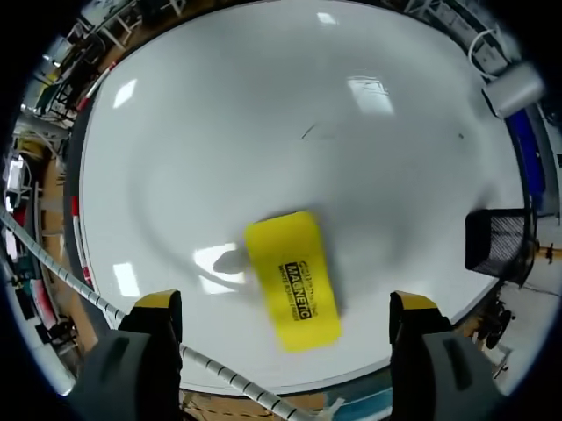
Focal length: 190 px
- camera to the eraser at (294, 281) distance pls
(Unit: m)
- 0.121 metres
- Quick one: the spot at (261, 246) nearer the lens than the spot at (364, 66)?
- yes
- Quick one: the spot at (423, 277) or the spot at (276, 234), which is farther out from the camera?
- the spot at (423, 277)
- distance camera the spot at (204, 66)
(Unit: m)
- 0.150 metres
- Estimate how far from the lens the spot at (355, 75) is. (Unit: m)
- 0.147 metres
